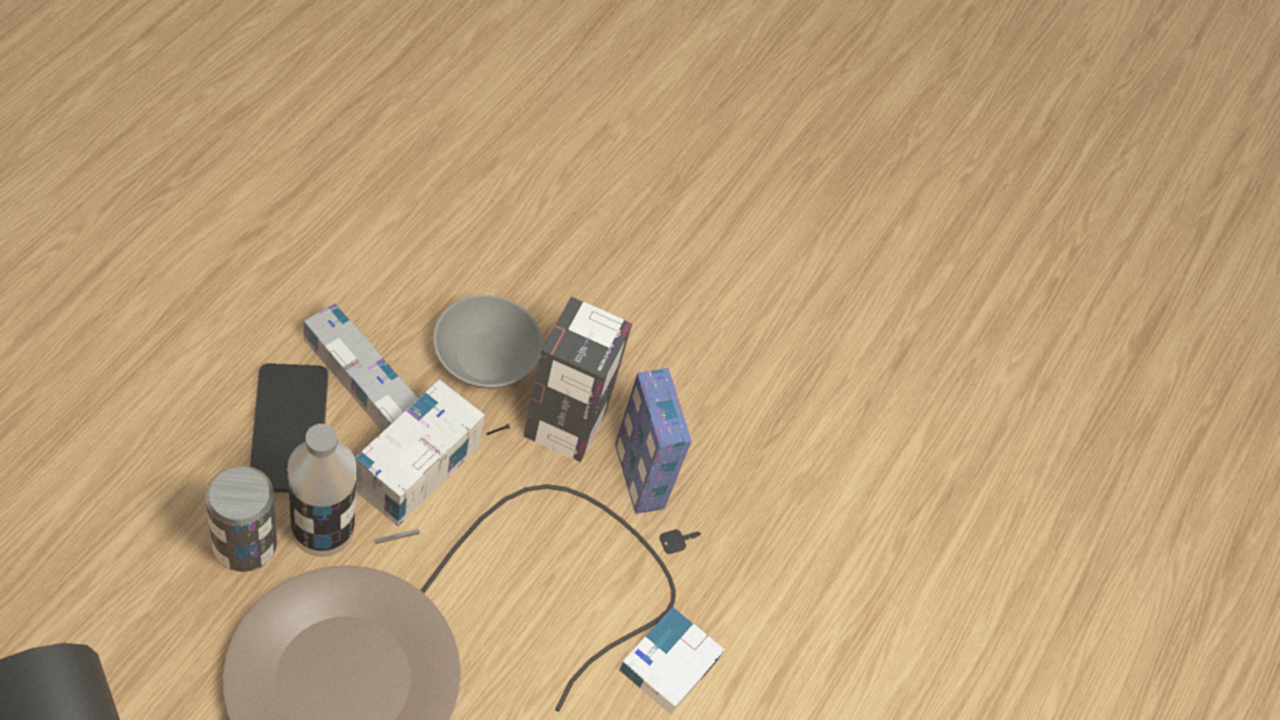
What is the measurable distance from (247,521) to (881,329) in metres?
0.816

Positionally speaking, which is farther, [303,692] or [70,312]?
[70,312]

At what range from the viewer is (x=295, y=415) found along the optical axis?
5.742 feet

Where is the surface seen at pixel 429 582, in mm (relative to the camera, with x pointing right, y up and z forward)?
(-223, -236, 1676)

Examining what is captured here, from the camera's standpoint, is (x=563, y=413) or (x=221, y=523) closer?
(x=221, y=523)

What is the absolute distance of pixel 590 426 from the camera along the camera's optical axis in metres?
1.715

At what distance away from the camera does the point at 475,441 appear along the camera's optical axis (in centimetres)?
174.9

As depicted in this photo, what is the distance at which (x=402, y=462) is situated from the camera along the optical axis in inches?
65.63

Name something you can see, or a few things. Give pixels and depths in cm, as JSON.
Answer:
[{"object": "box", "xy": [418, 452], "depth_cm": 167.6}]

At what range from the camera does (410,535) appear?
1702 millimetres

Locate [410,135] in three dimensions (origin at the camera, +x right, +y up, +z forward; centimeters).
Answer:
(-28.9, 28.3, 199.1)

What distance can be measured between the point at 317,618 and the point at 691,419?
486 millimetres

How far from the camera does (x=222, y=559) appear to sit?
5.367 ft

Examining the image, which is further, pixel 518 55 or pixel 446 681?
pixel 518 55

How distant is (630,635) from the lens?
1681 millimetres

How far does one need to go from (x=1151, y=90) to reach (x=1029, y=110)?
7.94 inches

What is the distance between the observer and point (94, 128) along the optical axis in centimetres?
191.8

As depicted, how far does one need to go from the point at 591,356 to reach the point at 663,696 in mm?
359
